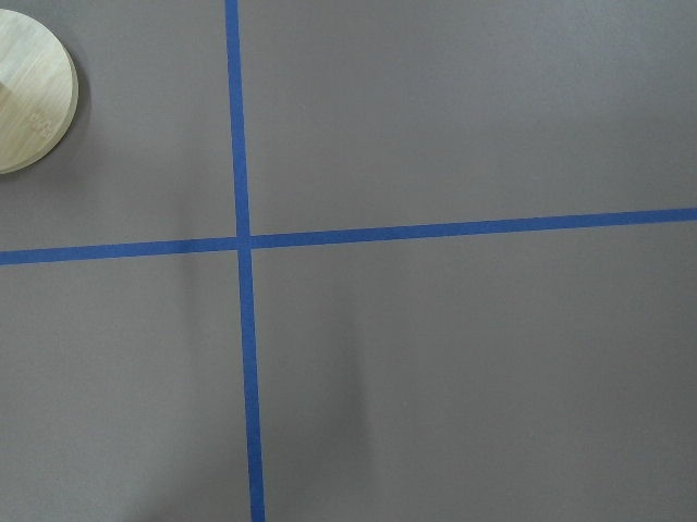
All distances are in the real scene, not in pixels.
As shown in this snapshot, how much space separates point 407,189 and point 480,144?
0.068 meters

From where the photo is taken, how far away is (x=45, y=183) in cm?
37.5

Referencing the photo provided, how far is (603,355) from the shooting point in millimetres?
385

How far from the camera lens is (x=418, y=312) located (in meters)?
0.381

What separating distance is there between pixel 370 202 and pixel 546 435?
218mm

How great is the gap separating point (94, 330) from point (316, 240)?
6.84 inches

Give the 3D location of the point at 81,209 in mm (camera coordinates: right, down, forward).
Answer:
(-198, -41, 375)

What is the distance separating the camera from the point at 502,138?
1.300 ft

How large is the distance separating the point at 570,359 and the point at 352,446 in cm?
17.6

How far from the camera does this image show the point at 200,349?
0.370 meters

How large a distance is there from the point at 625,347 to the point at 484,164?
6.96 inches

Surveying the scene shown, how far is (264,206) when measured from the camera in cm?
38.2

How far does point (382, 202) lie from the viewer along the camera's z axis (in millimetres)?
387

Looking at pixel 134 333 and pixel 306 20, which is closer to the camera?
pixel 134 333

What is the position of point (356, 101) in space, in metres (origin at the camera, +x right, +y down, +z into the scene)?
(0.006, -0.126, 0.393)

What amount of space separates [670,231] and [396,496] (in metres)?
0.293

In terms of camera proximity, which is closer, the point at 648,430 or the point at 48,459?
the point at 48,459

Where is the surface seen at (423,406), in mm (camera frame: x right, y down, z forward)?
(55, 105, 375)

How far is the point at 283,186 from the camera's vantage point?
384 millimetres

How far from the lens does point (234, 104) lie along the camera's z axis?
0.388m
